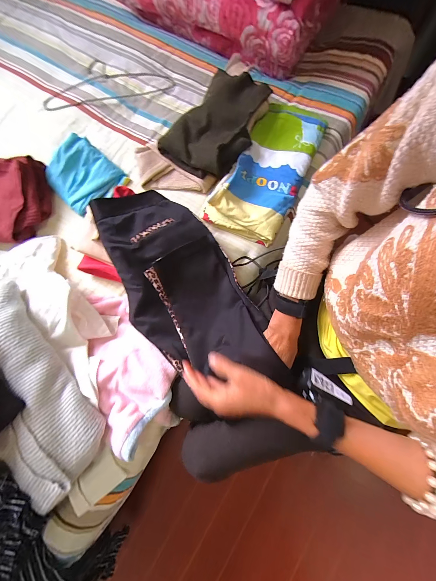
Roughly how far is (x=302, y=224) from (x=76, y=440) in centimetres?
52.9

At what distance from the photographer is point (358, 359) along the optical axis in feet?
1.003

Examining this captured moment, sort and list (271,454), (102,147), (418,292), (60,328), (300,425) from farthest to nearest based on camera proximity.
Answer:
(102,147) → (60,328) → (271,454) → (300,425) → (418,292)

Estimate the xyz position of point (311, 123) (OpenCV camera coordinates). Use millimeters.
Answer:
(236, -421, 586)

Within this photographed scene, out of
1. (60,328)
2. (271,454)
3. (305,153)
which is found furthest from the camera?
(305,153)

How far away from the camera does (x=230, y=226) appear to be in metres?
0.545

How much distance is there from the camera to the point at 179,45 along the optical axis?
68.1cm

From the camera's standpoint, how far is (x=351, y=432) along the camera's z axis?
27.6 centimetres

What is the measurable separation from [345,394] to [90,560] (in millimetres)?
661

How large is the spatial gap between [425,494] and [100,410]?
1.614 ft

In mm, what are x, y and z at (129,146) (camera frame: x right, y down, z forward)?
(-233, -381, 617)

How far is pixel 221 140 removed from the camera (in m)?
0.561

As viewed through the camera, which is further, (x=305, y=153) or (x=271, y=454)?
(x=305, y=153)

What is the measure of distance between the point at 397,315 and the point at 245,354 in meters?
0.257

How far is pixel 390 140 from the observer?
0.218 metres

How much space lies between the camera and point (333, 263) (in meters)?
0.361

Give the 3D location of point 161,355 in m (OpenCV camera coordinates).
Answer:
(-0.114, 0.132, 0.474)

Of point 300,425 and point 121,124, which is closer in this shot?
point 300,425

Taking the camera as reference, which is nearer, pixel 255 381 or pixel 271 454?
pixel 255 381

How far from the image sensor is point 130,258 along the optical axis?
19.45 inches

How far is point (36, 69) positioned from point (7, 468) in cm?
101.0

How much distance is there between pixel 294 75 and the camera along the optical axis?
2.216 feet

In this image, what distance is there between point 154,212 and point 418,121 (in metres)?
0.445
